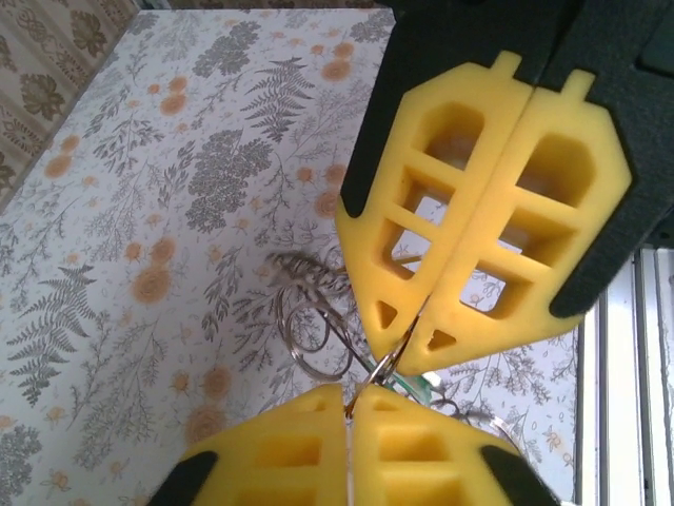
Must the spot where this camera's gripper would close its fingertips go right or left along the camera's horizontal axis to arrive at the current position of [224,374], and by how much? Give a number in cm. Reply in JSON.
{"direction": "left", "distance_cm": 11.4}

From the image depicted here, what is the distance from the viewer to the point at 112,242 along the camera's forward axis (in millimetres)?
492

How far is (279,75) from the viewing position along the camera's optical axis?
22.67 inches

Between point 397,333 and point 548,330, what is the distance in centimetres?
2.9

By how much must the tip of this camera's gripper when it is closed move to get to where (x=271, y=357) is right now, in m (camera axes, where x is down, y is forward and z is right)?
(0.066, 0.302, -0.069)

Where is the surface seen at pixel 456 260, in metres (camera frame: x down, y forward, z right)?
(0.001, 0.077, 0.022)

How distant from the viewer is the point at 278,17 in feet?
2.092

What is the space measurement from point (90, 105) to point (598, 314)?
2.368 feet

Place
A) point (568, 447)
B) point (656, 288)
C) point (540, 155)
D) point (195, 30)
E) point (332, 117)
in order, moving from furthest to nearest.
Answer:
point (195, 30)
point (332, 117)
point (656, 288)
point (568, 447)
point (540, 155)

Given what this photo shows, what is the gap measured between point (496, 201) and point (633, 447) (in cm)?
35.1

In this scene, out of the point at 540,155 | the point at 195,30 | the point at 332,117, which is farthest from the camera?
the point at 195,30

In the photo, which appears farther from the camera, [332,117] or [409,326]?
[332,117]

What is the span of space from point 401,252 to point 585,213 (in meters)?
0.353

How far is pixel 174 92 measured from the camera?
60.0 centimetres

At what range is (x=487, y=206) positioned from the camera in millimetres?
73

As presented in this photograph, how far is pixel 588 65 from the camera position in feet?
0.203

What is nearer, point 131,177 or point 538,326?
point 538,326

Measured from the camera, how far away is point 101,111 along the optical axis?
610mm

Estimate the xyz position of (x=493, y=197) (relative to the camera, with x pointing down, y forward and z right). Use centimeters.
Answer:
(-1.0, 7.2, 2.7)

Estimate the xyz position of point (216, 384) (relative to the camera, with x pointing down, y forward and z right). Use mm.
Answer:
(125, 393, -119)

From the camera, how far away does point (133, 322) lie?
439mm

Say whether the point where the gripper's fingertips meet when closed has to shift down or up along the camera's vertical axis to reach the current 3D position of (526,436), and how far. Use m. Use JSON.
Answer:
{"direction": "down", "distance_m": 0.114}

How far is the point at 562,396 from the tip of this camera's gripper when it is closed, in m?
0.316

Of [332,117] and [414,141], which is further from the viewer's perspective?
[332,117]

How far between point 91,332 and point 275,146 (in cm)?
30.0

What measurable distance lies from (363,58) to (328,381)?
0.430 m

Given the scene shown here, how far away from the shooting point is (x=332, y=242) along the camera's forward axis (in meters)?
0.440
